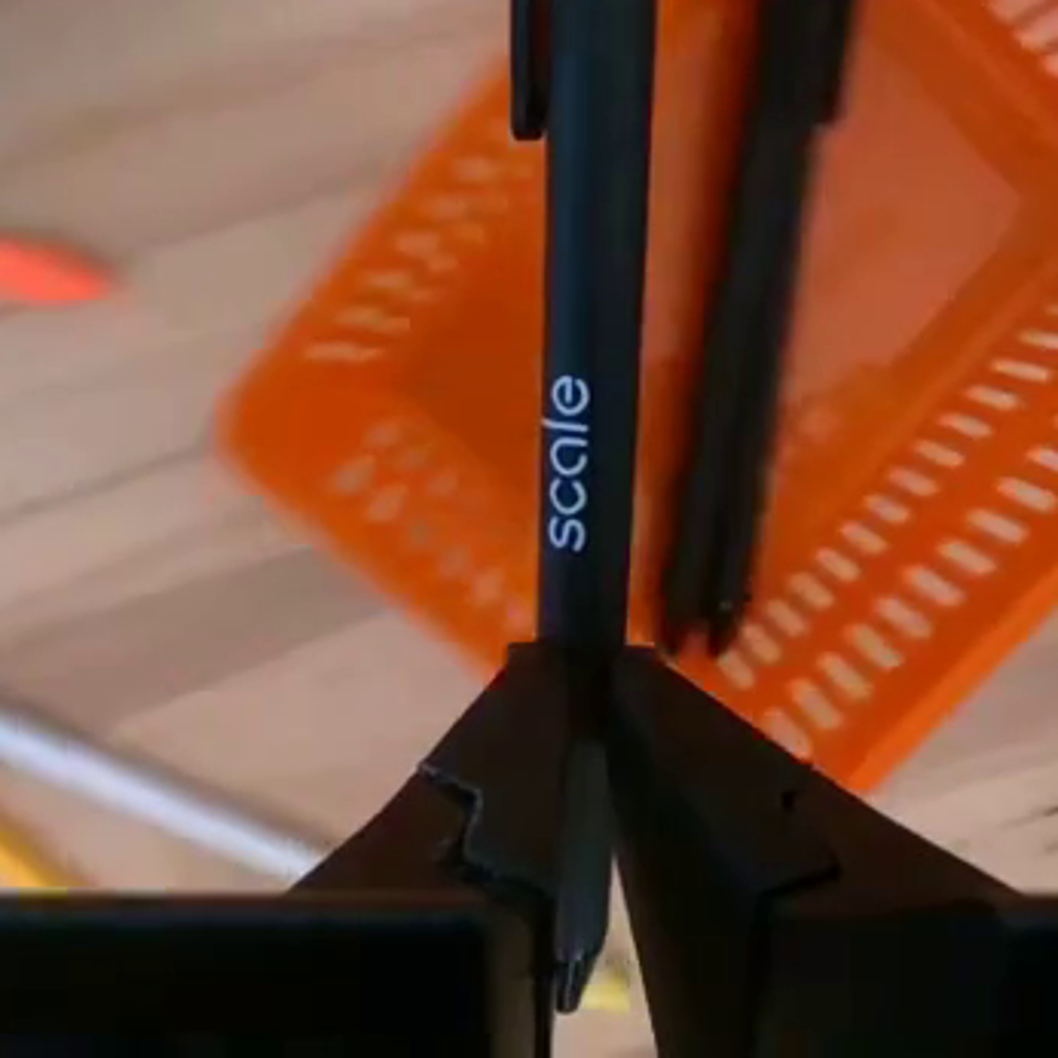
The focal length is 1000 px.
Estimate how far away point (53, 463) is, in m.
0.198
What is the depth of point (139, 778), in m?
0.210
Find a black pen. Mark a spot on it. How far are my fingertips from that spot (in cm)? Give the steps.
Where the fingertips would meet: at (596, 683), depth ≈ 10.9 cm
Black pen: at (784, 151), depth ≈ 17.7 cm
Forward = object depth - fingertip depth = 17.7 - 10.9 = 6.8 cm
Right of the fingertips ≈ 4.1 cm
Down from the fingertips ≈ -8.4 cm
Distance = √(forward² + right² + down²) = √(6.8² + 4.1² + (-8.4)²) = 11.6 cm
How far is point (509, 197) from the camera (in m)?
0.181
